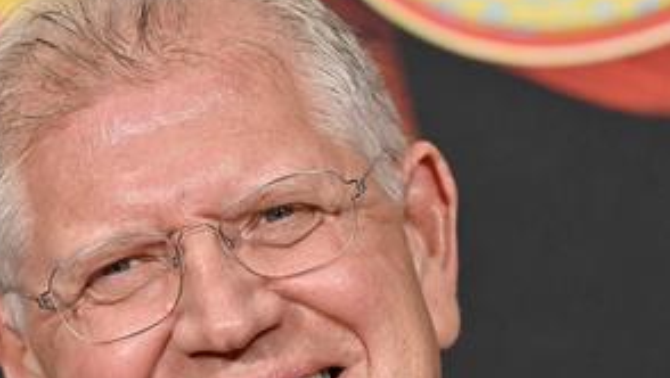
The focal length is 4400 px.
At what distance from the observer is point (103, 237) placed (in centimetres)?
402

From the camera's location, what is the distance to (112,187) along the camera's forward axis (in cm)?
401

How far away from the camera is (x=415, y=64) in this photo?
569cm

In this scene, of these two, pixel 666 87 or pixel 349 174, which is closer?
pixel 349 174

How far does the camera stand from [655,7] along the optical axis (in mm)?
5692

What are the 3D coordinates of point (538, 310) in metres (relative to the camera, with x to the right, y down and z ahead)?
(0.27, 0.16, 5.74)

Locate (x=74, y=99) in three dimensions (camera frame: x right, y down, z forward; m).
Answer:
(-0.24, -0.08, 4.07)

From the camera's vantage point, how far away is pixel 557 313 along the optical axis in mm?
5741

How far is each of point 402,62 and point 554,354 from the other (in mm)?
435

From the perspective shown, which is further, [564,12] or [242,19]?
[564,12]

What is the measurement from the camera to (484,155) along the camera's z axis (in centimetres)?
569

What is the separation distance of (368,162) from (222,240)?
23cm

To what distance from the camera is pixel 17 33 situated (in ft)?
13.7

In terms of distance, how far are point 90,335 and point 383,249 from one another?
286 millimetres

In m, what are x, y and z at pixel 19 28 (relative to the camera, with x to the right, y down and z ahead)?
(-0.30, -0.15, 4.19)

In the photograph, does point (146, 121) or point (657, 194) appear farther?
point (657, 194)

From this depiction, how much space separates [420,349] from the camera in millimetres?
4097

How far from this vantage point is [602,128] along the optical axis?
571cm

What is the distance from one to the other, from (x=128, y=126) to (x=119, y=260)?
12 cm

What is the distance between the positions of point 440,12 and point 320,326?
1.74 meters

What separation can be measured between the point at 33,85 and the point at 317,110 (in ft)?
0.88
